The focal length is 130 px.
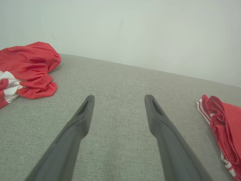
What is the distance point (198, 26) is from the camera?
58.3 cm

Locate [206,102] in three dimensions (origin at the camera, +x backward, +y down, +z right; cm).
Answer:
(-28.8, 2.8, 19.9)

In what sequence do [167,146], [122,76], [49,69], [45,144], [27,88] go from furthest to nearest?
1. [122,76]
2. [49,69]
3. [27,88]
4. [45,144]
5. [167,146]

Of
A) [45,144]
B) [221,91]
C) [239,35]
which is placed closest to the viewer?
[45,144]

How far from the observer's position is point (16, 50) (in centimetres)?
29.2

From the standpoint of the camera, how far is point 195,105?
12.50 inches

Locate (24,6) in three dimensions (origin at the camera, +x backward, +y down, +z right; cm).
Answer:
(-52.7, -36.9, -42.1)

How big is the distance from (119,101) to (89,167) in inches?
5.62

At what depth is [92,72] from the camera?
0.364m

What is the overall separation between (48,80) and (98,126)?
16.3 cm

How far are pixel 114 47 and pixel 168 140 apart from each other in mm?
607

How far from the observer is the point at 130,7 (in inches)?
21.48

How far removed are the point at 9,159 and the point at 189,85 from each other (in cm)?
47.5

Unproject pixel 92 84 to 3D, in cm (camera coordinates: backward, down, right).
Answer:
(-31.1, -1.5, -6.9)

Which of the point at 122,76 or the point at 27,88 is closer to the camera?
the point at 27,88

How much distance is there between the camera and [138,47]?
0.627 metres

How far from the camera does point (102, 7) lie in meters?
0.543

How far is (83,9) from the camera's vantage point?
1.785 feet

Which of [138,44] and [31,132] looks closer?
[31,132]

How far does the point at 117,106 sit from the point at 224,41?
2.248ft

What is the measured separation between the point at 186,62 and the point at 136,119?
565 millimetres

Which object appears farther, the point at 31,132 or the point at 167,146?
the point at 31,132

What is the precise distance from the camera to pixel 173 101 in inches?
12.29
